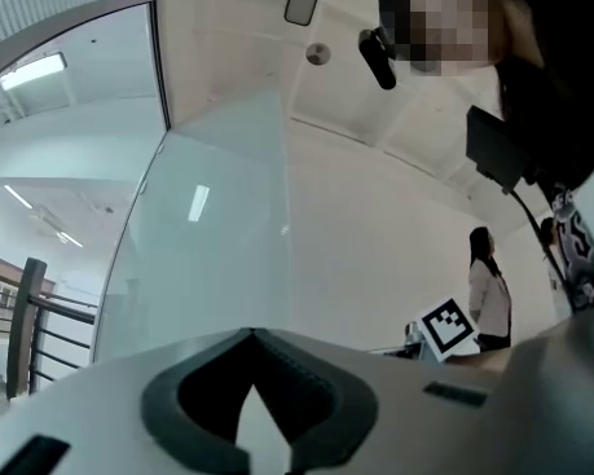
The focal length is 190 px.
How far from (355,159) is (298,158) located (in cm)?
83.7

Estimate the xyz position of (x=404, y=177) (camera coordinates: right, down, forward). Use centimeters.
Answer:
(153.6, -81.9, 262.9)

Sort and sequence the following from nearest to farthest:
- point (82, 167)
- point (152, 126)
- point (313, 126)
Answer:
1. point (82, 167)
2. point (152, 126)
3. point (313, 126)

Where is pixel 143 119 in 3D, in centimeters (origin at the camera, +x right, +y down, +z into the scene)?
(-176.3, -143.8, 163.6)

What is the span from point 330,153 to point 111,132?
2.611m

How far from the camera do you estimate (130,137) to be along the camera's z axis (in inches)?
58.88

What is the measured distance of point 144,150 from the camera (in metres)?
1.519

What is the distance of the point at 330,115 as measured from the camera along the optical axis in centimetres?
249.6

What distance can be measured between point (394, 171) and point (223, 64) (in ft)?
8.490

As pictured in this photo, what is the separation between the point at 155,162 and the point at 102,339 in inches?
41.12

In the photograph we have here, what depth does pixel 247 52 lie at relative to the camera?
5.364 feet

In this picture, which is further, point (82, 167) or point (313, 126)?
point (313, 126)

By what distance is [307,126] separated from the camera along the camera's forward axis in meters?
2.421

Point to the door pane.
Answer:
[219,253]

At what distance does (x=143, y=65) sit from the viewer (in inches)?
55.58

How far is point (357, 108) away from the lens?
7.851 feet

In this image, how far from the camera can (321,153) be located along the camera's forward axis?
86.11 inches

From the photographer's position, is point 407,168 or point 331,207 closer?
point 331,207
